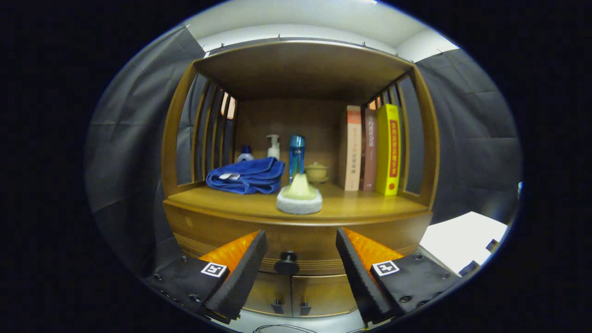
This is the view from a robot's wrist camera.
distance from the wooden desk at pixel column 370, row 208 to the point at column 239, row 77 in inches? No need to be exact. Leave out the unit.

21

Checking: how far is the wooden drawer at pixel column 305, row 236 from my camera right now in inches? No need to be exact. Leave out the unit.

9

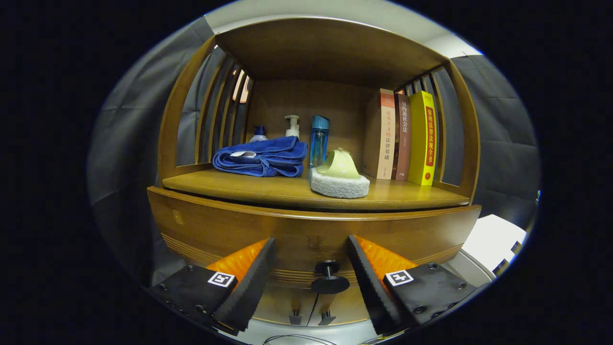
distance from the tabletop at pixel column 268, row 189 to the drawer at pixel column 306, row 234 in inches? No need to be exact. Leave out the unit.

3

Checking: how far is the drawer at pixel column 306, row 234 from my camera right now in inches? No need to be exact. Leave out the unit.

6

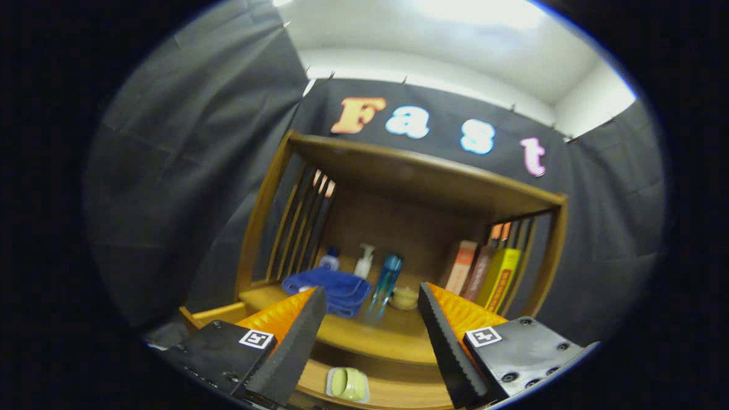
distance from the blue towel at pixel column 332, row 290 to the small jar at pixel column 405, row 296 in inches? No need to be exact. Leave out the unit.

9

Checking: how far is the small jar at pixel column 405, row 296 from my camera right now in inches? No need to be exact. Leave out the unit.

21

